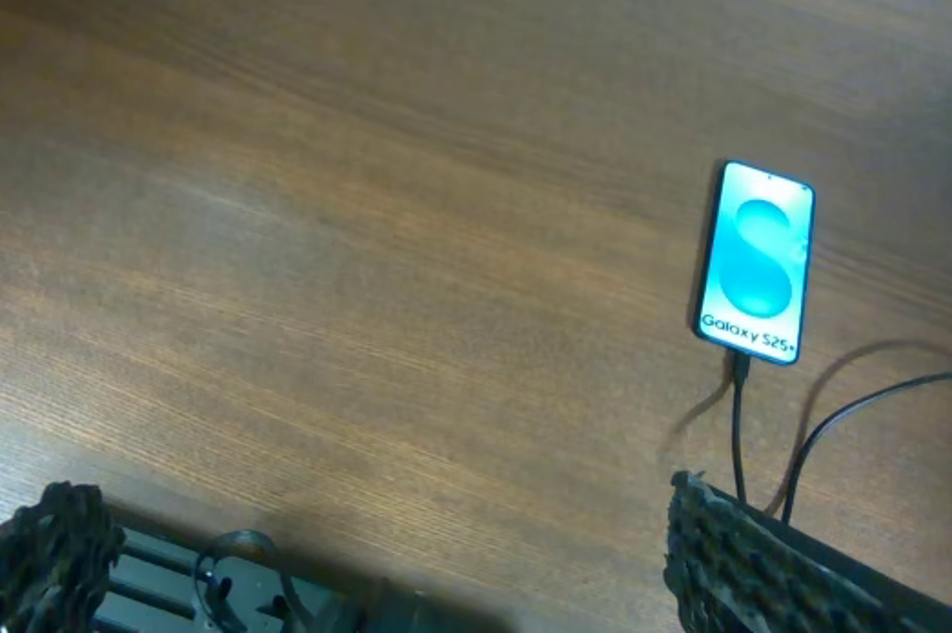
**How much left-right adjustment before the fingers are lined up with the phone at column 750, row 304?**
right 26.1 cm

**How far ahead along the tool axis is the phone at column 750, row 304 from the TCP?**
31.7 cm

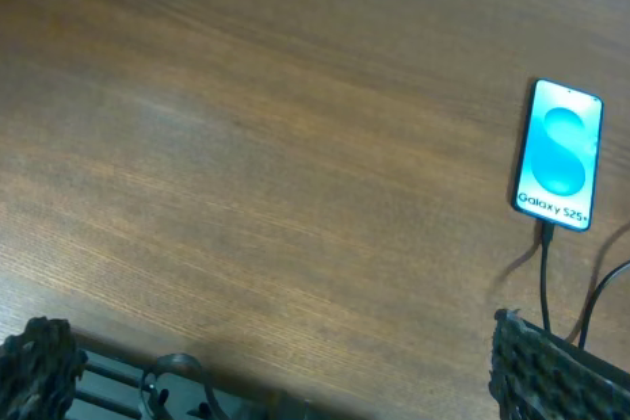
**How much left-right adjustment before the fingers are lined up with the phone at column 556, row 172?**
right 26.6 cm

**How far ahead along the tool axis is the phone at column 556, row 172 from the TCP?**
32.6 cm

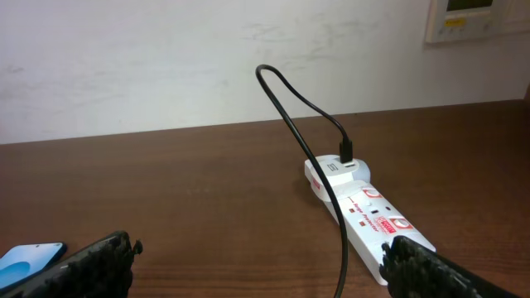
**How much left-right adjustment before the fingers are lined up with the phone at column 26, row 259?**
left 28.0 cm

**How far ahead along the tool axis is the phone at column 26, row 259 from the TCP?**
15.8 cm

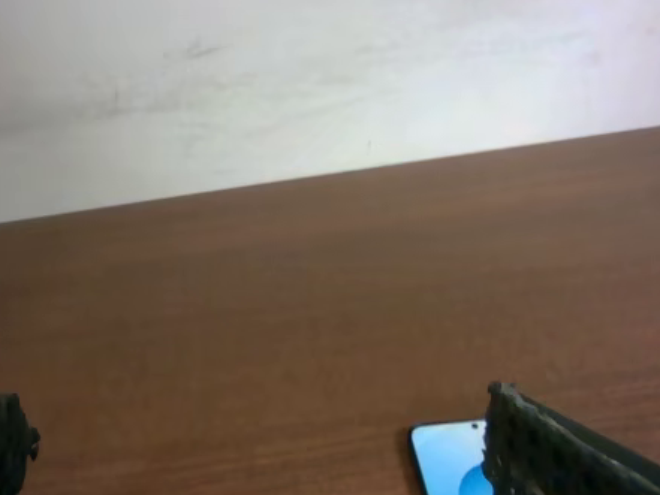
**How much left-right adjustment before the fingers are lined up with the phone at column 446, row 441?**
right 10.3 cm

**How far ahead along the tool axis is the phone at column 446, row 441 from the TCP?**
12.0 cm

